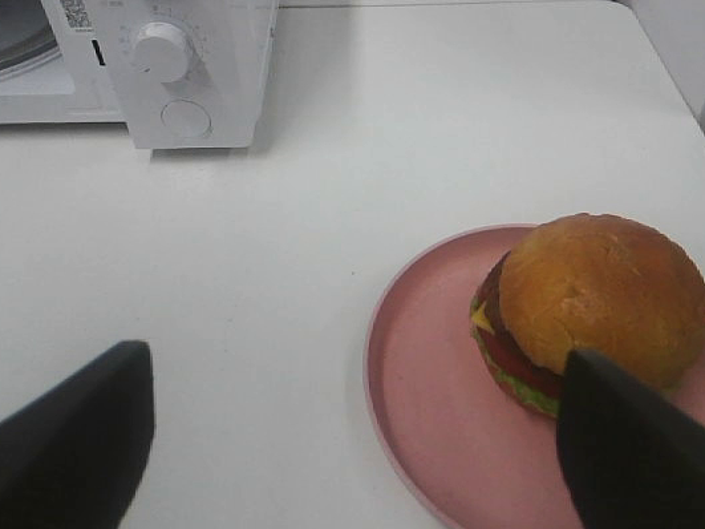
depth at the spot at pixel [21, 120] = 51.8 cm.
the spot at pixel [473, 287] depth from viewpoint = 41.7 cm.
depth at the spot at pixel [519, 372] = 34.6 cm.
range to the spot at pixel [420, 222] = 47.2 cm.
